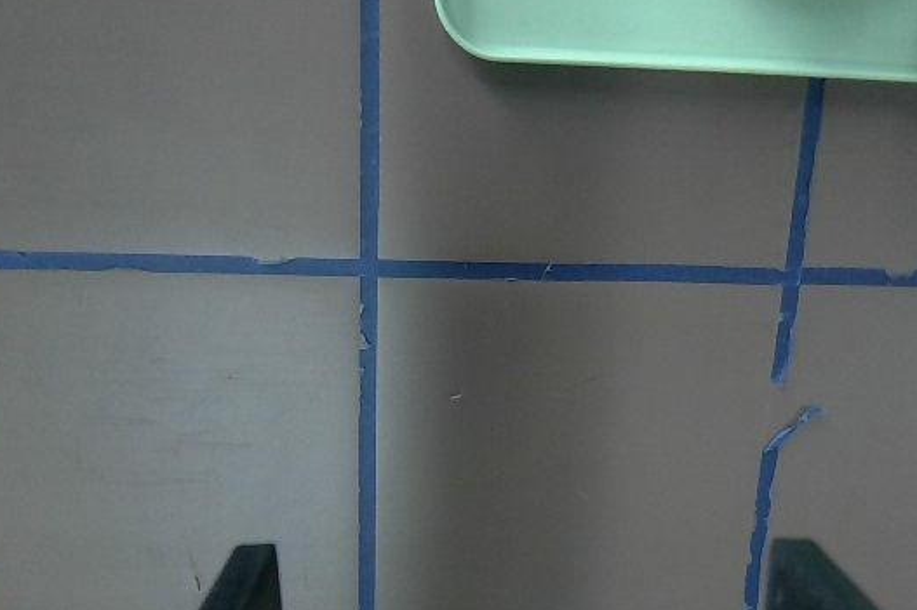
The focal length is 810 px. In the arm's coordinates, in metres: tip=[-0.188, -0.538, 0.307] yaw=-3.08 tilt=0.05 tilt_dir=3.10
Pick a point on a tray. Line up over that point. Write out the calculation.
Tray: pixel (891, 14)
Where the gripper would land: (466, 318)
Offset right in the picture ≈ 0.228 m
Offset up in the picture ≈ 0.157 m
Picture right, in the arm's axes = (cos(yaw), sin(yaw)) = (cos(-3.08), sin(-3.08)) = (-0.998, -0.062)
Picture up, in the arm's axes = (-sin(yaw), cos(yaw)) = (0.062, -0.998)
Move = offset right × picture right + offset up × picture up = 0.228 × (-0.998, -0.062) + 0.157 × (0.062, -0.998) = (-0.218, -0.171) m
Target = tip + move = (-0.188, -0.538) + (-0.218, -0.171) = (-0.406, -0.709) m
Length of the move = √((-0.218)² + (-0.171)²) = 0.277 m
Lined up before the move (within 0.02 m)? 0.277 ≥ 0.02, so no
